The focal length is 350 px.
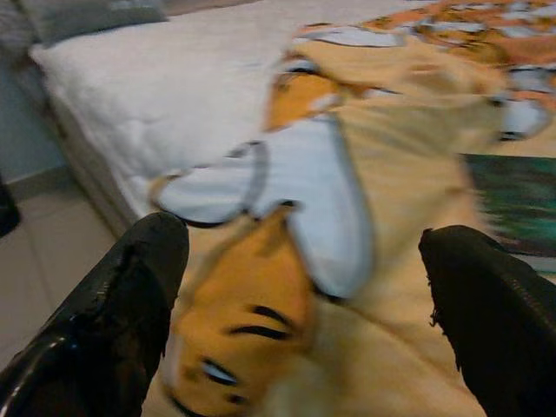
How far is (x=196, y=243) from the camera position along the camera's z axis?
287mm

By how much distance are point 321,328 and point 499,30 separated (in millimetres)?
802

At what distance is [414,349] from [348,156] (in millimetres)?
152

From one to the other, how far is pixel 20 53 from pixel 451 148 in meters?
1.269

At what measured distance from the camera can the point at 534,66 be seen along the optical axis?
54.7 cm

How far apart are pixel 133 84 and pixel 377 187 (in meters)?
0.599

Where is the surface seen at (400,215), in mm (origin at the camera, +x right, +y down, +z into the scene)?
(96, 8, 271)

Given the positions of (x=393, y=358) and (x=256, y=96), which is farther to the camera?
(x=256, y=96)

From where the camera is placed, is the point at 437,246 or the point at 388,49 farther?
the point at 388,49

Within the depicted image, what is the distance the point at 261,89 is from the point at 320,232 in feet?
1.279

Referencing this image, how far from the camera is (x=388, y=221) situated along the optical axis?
0.866 ft

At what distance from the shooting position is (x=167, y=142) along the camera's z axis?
1.685 ft

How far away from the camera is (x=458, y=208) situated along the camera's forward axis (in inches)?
11.63

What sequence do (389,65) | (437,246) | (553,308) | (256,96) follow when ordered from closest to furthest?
(553,308) → (437,246) → (389,65) → (256,96)

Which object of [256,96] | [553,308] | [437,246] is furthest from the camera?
[256,96]

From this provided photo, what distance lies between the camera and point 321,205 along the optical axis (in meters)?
0.266

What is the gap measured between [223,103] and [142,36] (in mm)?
673

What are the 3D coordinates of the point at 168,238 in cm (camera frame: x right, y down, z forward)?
(-2.8, 0.9, 9.2)

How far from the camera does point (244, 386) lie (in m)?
0.235

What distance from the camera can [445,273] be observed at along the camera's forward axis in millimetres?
90

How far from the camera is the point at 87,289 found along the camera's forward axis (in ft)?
0.212

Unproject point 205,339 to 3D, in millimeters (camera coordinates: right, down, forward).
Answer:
(-49, 93, 243)

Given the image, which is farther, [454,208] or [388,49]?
[388,49]
